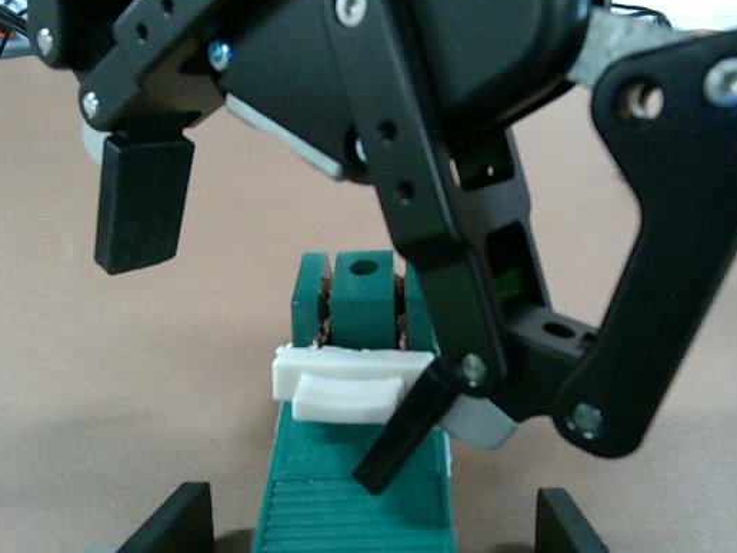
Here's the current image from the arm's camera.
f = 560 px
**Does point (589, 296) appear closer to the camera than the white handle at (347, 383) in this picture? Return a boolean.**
False

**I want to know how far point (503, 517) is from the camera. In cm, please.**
Maybe 14.8 cm.

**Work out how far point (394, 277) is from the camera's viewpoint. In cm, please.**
It's 16.8 cm away.

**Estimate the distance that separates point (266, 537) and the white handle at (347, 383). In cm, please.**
About 3.7 cm, straight-line.

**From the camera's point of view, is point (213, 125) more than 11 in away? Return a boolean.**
True

